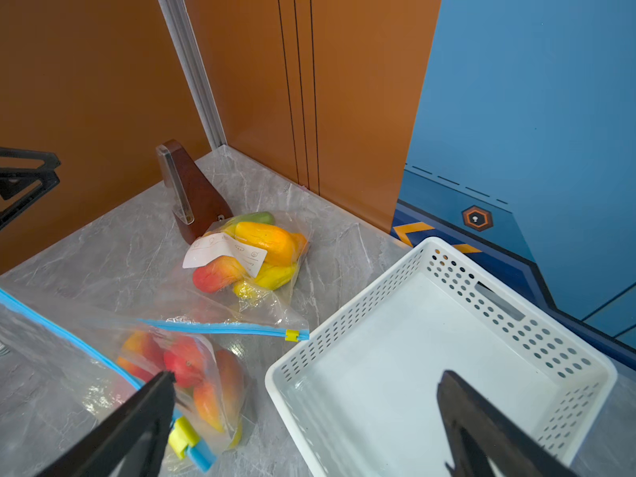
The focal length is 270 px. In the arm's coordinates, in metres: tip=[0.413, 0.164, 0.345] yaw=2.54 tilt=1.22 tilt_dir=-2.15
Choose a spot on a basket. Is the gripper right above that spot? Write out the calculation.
Basket: at (437, 317)
Spot straight below the gripper: (322, 464)
Gap right in the picture ≈ 0.196 m
Gap up in the picture ≈ 0.187 m
Picture right, in the arm's axes = (cos(yaw), sin(yaw)) = (cos(2.54), sin(2.54)) = (-0.824, 0.566)
Picture up, in the arm's axes = (-sin(yaw), cos(yaw)) = (-0.566, -0.824)
Move = gap right × picture right + gap up × picture up = 0.196 × (-0.824, 0.566) + 0.187 × (-0.566, -0.824) = (-0.267, -0.043) m
Target = tip + move = (0.413, 0.164) + (-0.267, -0.043) = (0.146, 0.121) m
Length of the move = √((-0.267)² + (-0.043)²) = 0.270 m
Lined up (within 0.02 m)? 0.270 ≥ 0.02, so no
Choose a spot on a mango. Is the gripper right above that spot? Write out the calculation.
Mango: at (223, 272)
Spot straight below the gripper: (322, 464)
Gap right in the picture ≈ -0.160 m
Gap up in the picture ≈ 0.235 m
Picture right, in the arm's axes = (cos(yaw), sin(yaw)) = (cos(2.54), sin(2.54)) = (-0.824, 0.566)
Picture up, in the arm's axes = (-sin(yaw), cos(yaw)) = (-0.566, -0.824)
Move = gap right × picture right + gap up × picture up = -0.160 × (-0.824, 0.566) + 0.235 × (-0.566, -0.824) = (-0.001, -0.284) m
Target = tip + move = (0.413, 0.164) + (-0.001, -0.284) = (0.412, -0.120) m
Length of the move = √((-0.001)² + (-0.284)²) = 0.284 m
Lined up (within 0.02 m)? 0.284 ≥ 0.02, so no
